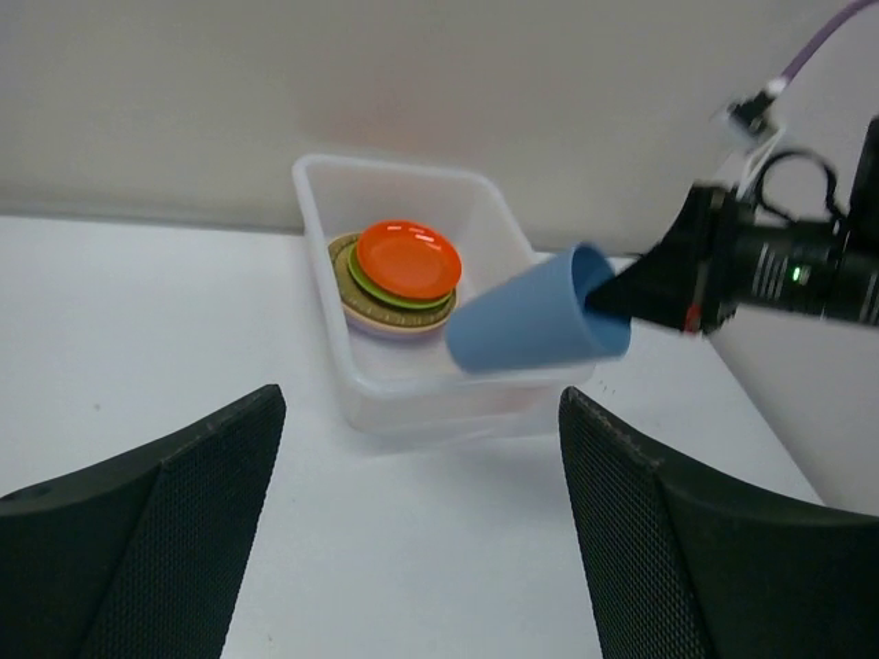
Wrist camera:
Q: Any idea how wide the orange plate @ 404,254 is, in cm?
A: 14.8 centimetres
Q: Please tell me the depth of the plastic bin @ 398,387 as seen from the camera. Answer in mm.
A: 515 millimetres
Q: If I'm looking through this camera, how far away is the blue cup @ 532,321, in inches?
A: 15.2 inches
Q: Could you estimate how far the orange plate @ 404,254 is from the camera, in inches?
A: 30.2 inches
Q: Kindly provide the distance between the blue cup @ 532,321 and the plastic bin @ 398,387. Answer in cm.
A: 17.7 centimetres
